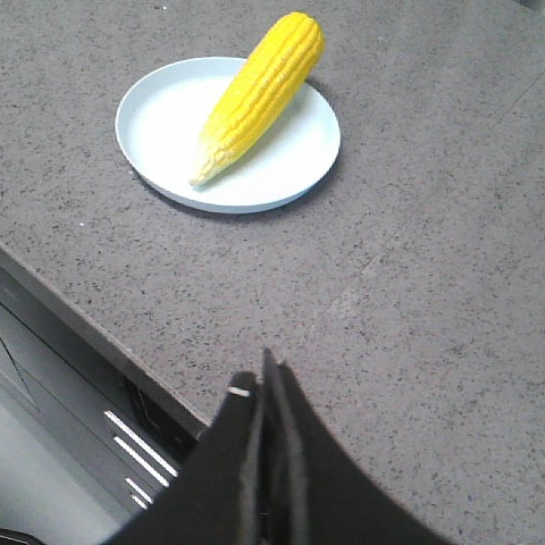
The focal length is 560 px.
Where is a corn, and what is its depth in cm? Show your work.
Position in the image: (277, 67)
Edges: (230, 86), (276, 118)
Span in pixels = sqrt((276 - 230)**2 + (118 - 86)**2) = 56 px
Actual span ~ 4.5 cm
Depth = focal length * actual span / span in pixels = 560 * 4.5 / 56 = 45.0 cm
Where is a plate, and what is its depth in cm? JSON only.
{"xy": [164, 110], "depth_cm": 49.0}
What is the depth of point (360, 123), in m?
0.512
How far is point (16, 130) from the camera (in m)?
0.463
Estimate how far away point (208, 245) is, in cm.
41.0
